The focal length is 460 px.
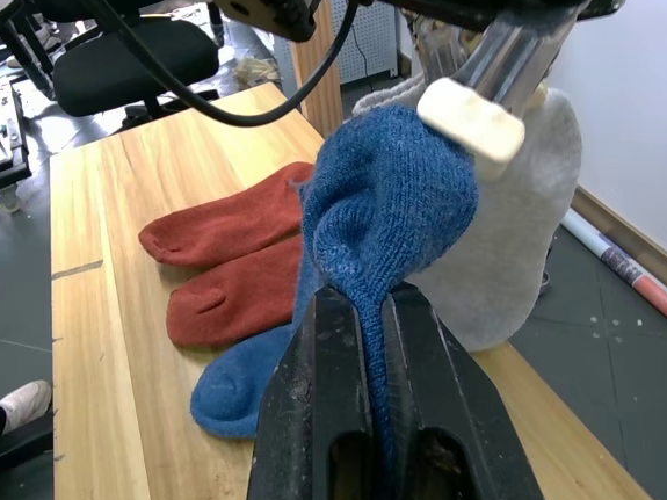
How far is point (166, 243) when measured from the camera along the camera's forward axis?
376 mm

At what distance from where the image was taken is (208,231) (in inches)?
15.96

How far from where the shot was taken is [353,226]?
3.68 inches

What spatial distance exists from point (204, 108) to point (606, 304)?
1.069 m

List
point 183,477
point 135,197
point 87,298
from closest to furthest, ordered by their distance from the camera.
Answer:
point 183,477 < point 87,298 < point 135,197

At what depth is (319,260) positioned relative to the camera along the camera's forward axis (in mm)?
93

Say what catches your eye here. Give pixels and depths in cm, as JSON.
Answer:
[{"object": "cream-tipped clip", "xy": [472, 118], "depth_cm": 10.2}]

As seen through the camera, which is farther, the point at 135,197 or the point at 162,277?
the point at 135,197

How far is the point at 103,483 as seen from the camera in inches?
9.90

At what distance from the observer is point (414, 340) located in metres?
0.070

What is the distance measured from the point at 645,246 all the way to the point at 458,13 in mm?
1128

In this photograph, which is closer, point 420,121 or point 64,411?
point 420,121

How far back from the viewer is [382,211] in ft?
0.298

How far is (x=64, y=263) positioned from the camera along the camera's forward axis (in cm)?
38.6

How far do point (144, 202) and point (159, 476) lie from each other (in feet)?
0.885

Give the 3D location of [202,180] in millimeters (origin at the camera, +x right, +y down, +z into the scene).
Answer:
(-135, -72, 462)

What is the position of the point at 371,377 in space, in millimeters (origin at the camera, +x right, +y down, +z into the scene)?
(6, 20, 72)

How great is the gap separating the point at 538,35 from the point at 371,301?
76 millimetres
